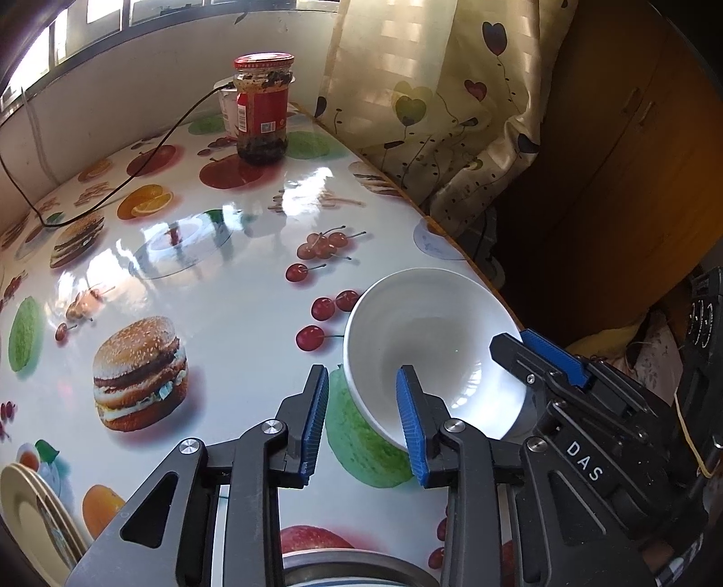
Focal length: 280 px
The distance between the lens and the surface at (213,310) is 19.0 cm.
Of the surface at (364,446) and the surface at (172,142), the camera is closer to the surface at (364,446).
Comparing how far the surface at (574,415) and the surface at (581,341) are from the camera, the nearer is the surface at (574,415).
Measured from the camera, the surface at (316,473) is 14.8 cm away.
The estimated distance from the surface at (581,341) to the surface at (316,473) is 92.8 cm.
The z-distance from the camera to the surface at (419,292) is 15.5 cm.
